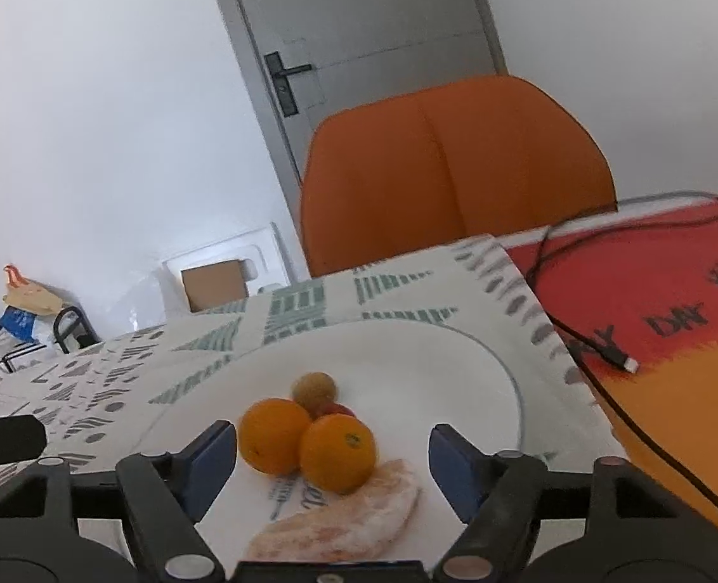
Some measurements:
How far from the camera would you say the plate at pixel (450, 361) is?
24.9 cm
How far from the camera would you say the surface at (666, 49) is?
64.2 cm
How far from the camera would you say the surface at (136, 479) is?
7.6 cm
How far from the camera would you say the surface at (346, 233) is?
66.6 cm
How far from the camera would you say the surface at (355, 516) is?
18.0 cm
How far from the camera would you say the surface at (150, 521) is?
6.3 cm
